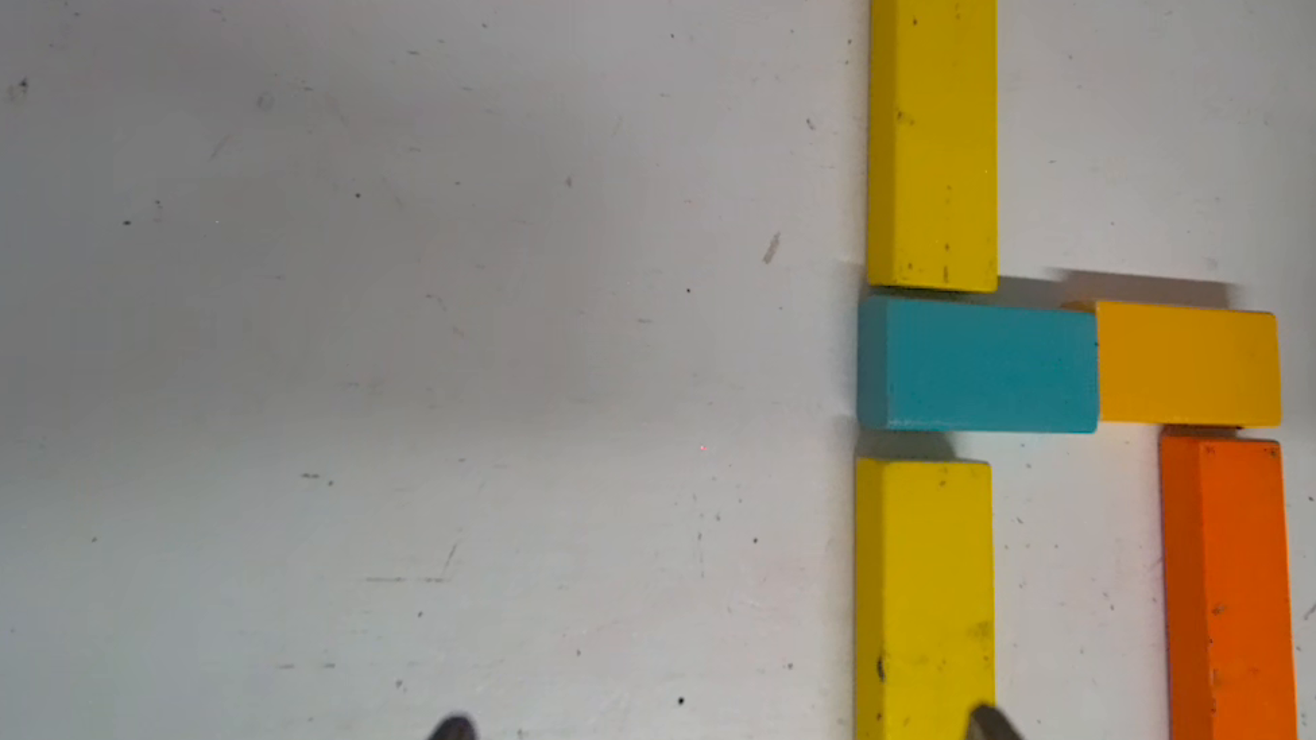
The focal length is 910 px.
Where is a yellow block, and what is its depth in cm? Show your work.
Location: (920, 503)
Endpoints: (856, 688), (993, 688)
Apparent size = 993 - 856 = 137 px
Physical size ≈ 3.2 cm
Depth = focal length × physical size / apparent size = 910 × 3.2 / 137 = 21.3 cm
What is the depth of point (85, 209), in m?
0.18
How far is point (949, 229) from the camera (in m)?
0.22
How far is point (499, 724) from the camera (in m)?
0.19
